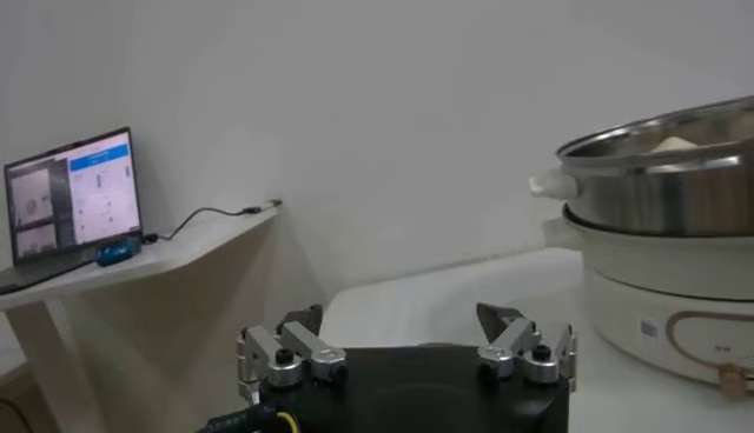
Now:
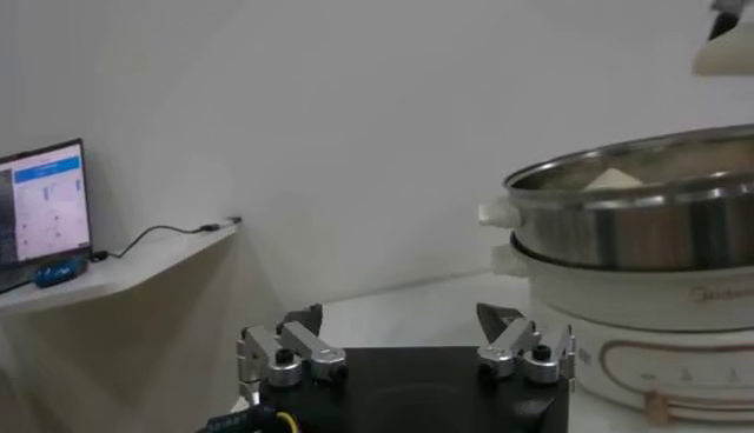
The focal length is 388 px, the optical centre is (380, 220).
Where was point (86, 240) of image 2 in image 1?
[136, 224]
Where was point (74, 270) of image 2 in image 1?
[130, 250]
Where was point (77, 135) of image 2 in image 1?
[124, 124]
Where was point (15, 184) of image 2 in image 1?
[71, 172]
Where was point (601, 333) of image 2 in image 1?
[667, 304]
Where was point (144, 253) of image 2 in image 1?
[191, 235]
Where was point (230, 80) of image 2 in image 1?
[268, 63]
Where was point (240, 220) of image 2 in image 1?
[281, 203]
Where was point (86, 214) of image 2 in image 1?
[136, 199]
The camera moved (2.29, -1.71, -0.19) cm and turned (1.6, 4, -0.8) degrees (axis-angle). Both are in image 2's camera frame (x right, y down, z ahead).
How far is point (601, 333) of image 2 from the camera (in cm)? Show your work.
Match in image 1: (667, 304)
Lens distortion: small
With the camera's turn undone = (667, 304) rotated by (-1.6, -4, 0.8) degrees = (628, 315)
Parallax in x = 628 - 601 = 27 px
Pixels from centre = 628 - 380 = 248 px
Depth = (focal length * move right - pixels from centre * move ahead) / parallax = (388 * 2.29 - 248 * (-0.19)) / 27 = (888.52 - (-47.12)) / 27 = 935.64 / 27 = 34.7 cm
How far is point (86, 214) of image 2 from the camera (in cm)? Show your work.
Match in image 1: (136, 199)
Lens distortion: small
With the camera's turn undone = (136, 199) rotated by (-1.6, -4, 0.8) degrees = (97, 205)
Parallax in x = 97 - 86 = 11 px
Pixels from centre = 97 - 380 = -283 px
Depth = (focal length * move right - pixels from centre * move ahead) / parallax = (388 * 2.29 - (-283) * (-0.19)) / 11 = (888.52 - 53.77) / 11 = 834.75 / 11 = 75.9 cm
